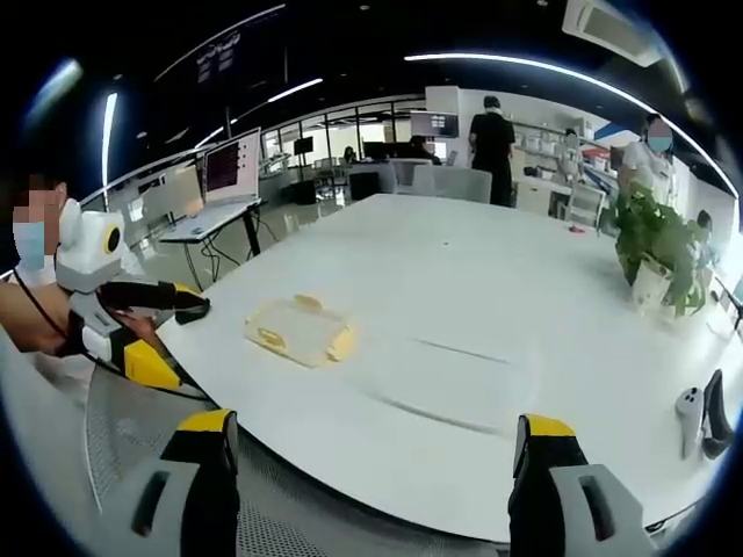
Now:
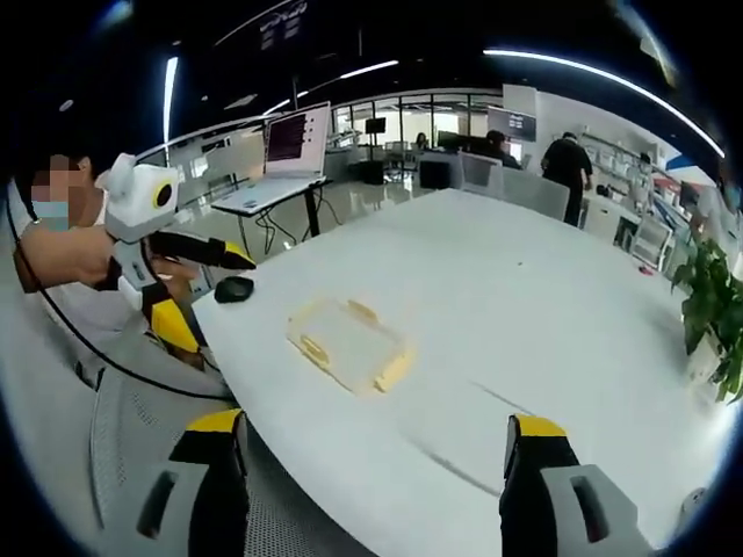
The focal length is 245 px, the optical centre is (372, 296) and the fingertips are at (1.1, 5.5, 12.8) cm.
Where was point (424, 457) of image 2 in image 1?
[383, 406]
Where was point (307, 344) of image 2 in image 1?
[264, 335]
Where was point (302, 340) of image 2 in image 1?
[260, 333]
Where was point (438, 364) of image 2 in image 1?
[381, 331]
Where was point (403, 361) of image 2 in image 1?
[349, 334]
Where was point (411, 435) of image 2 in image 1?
[368, 390]
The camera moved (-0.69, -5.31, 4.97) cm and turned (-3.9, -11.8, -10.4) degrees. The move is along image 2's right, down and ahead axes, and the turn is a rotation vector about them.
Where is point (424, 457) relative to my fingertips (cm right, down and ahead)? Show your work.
In image 1: (383, 406)
Lens distortion: too large to triangulate
Estimated depth: about 20.7 cm
Right of the camera: about 5.3 cm
Down from the camera: about 16.4 cm
Offset = (right, down, depth) - fingertips = (5.3, 16.4, 20.7) - (1.1, 5.5, 12.8) = (4.2, 10.9, 7.9) cm
If I closed now, would that point be between the fingertips? no
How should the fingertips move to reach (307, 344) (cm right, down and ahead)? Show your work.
In image 1: (264, 335)
Lens distortion: small
Corrected for the turn = (264, 335) rotated by (3.9, 11.8, 10.4) degrees = (317, 302)
Disparity in y = 302 - 344 = -42 px
Pixels from centre = 302 - 296 = 6 px
Depth = (focal length * move down - pixels from centre * move ahead) / disparity = (245 * (-5.31) - 6 * 4.97) / (-42) = (-1300.95 - 29.82) / (-42) = -1330.77 / (-42) = 31.7 cm
Right of the camera: about -8.8 cm
Down from the camera: about 6.3 cm
Offset = (right, down, depth) - fingertips = (-8.8, 6.3, 31.7) - (1.1, 5.5, 12.8) = (-9.9, 0.8, 18.9) cm
If I closed now, would that point be between the fingertips? no
